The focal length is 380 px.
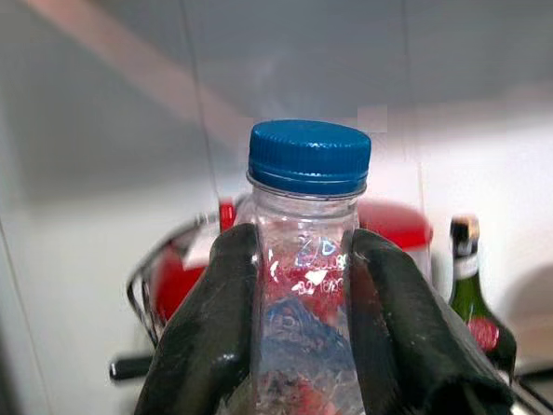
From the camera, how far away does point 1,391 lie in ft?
1.50

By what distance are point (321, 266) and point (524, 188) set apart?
0.57m

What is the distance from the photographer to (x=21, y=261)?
0.48 m

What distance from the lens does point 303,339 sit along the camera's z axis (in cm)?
9.7

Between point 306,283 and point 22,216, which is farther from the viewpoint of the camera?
point 22,216

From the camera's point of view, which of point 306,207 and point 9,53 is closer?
point 306,207

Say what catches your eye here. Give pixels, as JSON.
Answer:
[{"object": "clear water bottle", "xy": [307, 263]}]

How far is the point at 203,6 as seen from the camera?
462 millimetres

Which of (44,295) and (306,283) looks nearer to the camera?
(306,283)

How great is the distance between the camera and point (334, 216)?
0.305 ft

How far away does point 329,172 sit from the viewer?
8.4 centimetres

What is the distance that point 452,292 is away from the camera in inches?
18.69

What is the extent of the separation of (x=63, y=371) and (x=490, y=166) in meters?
0.65

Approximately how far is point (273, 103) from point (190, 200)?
16.5 centimetres

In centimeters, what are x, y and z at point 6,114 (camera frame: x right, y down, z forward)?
(-33.1, -11.4, 45.6)

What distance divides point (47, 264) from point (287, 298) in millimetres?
497

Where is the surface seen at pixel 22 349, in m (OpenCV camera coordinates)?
(-0.327, 0.183, 0.480)

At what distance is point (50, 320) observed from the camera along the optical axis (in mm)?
489
